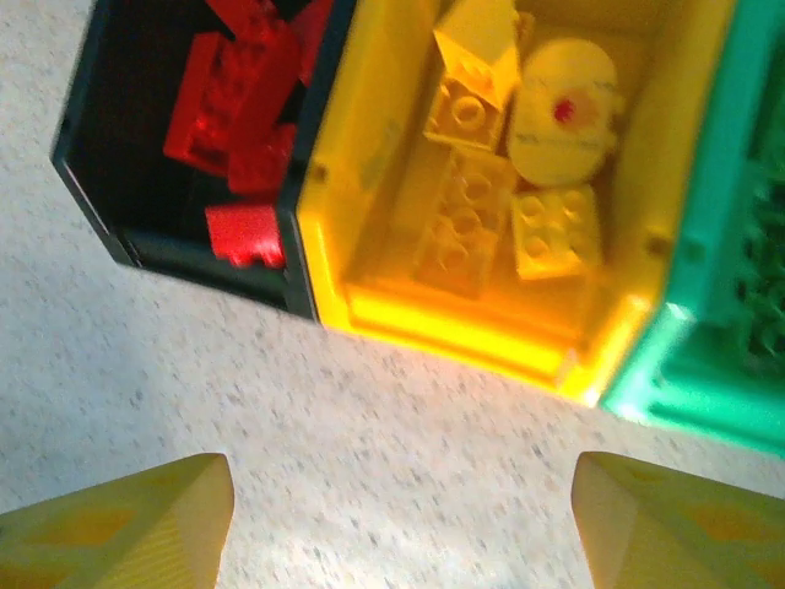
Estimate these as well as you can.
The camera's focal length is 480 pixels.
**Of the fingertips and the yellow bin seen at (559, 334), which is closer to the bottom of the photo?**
The fingertips.

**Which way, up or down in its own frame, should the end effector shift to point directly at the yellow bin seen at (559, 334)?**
down

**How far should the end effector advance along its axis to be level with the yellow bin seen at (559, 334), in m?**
0.093

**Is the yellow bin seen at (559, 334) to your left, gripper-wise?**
No.

